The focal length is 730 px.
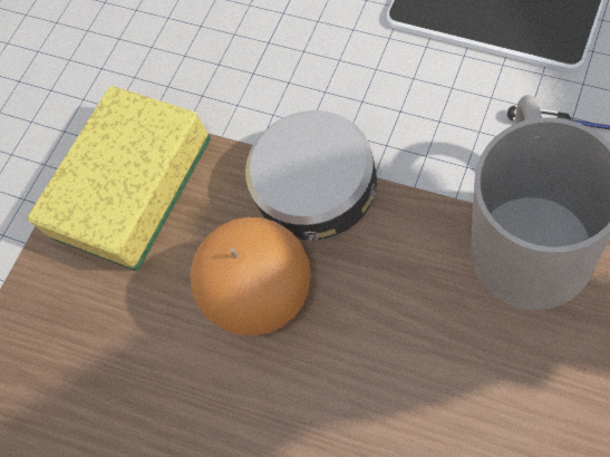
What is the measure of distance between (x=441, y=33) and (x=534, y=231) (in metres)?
0.17

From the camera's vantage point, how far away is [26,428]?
1.578 ft

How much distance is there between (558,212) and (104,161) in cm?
30.5

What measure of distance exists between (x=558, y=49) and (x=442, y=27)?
8.7cm

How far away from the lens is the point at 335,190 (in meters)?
0.47

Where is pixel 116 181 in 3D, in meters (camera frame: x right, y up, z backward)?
(-0.124, 0.031, -0.501)

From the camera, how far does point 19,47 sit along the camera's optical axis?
0.61m

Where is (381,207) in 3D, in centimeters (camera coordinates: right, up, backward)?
(5.2, 1.4, -49.6)

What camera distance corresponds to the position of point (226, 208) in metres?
0.52

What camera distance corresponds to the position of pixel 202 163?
21.12 inches

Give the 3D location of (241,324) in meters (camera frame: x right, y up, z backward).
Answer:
(-0.037, -0.056, -0.433)

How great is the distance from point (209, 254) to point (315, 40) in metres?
0.21

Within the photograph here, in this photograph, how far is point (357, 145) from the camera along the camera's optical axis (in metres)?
0.48

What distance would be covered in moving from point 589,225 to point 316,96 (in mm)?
218

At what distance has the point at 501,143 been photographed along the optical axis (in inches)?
15.56

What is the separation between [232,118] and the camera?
54.8 centimetres

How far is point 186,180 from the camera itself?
529 millimetres
